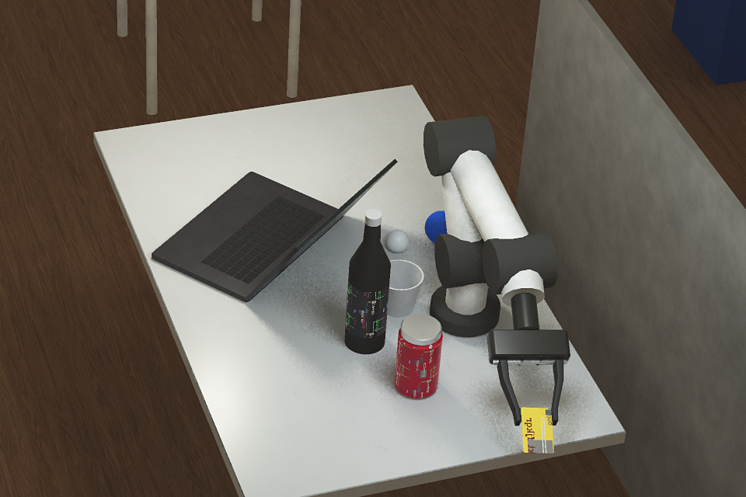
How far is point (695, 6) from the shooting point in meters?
6.122

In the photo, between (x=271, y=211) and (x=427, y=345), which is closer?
(x=427, y=345)

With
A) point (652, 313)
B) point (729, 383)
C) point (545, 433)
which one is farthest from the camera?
point (652, 313)

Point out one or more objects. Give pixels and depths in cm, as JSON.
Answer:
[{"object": "laptop", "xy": [252, 234], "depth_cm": 439.4}, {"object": "jar", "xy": [418, 356], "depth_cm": 399.5}]

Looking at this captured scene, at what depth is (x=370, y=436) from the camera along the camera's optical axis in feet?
13.061

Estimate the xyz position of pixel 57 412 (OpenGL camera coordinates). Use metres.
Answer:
(-0.698, -0.363, -4.931)

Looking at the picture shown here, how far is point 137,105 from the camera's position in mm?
5869

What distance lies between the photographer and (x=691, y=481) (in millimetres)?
4496

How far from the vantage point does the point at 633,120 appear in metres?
4.480

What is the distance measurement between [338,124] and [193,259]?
0.563 metres

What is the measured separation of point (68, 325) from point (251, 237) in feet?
3.036

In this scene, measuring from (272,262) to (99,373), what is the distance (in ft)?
2.833

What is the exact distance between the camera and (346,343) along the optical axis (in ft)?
13.659

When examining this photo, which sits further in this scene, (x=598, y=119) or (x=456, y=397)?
(x=598, y=119)

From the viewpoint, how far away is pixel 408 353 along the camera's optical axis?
3999 millimetres

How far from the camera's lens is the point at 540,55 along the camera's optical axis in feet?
16.075

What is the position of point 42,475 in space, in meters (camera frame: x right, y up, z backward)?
(-0.708, -0.487, -4.776)

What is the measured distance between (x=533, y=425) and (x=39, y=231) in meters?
1.915
